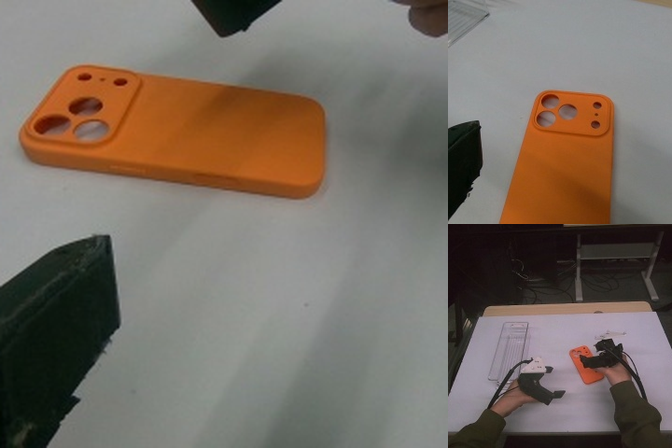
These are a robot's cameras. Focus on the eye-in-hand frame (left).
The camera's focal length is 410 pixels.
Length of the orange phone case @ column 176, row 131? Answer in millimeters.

150

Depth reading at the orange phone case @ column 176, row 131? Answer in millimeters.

210

